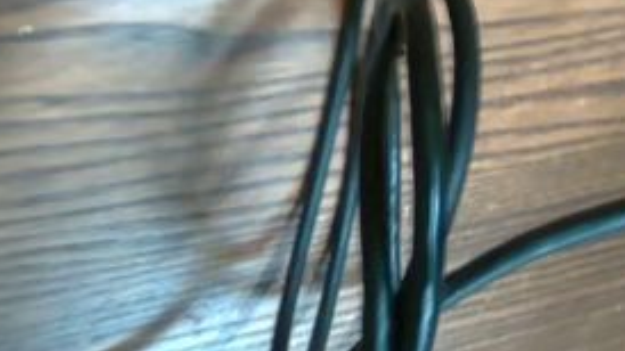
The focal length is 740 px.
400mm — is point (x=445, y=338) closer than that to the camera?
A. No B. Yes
B
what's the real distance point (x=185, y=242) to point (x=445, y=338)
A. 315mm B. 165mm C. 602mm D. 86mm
D
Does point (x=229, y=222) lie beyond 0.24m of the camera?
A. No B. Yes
A
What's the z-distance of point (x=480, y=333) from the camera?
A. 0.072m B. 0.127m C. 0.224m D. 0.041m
C
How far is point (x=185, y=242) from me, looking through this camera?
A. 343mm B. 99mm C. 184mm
C
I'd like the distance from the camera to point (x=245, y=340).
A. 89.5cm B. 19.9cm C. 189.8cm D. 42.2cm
B
